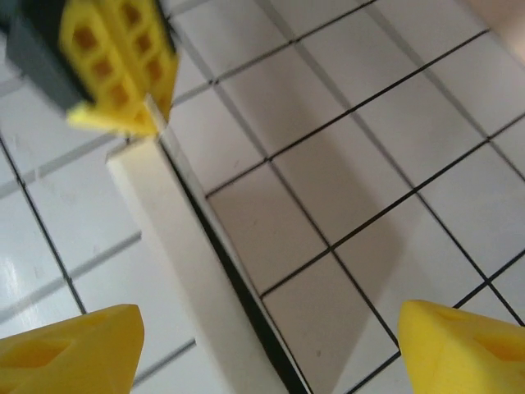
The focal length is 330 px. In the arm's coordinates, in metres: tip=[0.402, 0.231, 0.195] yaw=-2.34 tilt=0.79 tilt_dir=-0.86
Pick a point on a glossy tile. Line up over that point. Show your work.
Glossy tile: at (338, 342)
Going straight down, the gripper lands at: (248, 313)
Error right in the picture ≈ 0.073 m
Error up in the picture ≈ -0.024 m
Picture right, in the arm's axes = (cos(yaw), sin(yaw)) = (cos(-2.34), sin(-2.34)) = (-0.696, -0.718)
Picture up, in the arm's axes = (-sin(yaw), cos(yaw)) = (0.718, -0.696)
Move = error right * picture right + error up * picture up = 0.073 * (-0.696, -0.718) + (-0.024) * (0.718, -0.696) = (-0.068, -0.036) m
Goal = tip + move = (0.402, 0.231) + (-0.068, -0.036) = (0.334, 0.195) m
Length of the move = sqrt((-0.068)^2 + (-0.036)^2) = 0.077 m
Lined up to begin with (within 0.02 m)? 0.077 >= 0.02, so no
